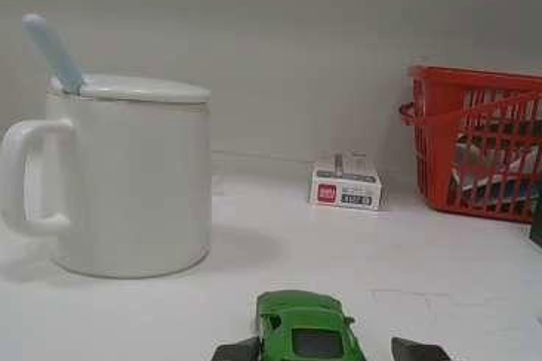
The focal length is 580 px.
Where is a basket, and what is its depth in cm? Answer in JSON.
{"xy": [482, 123], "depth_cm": 44.5}
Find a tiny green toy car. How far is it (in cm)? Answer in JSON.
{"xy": [311, 354], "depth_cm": 19.6}
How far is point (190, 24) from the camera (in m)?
0.626
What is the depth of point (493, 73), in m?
0.597
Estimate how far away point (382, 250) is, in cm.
37.9
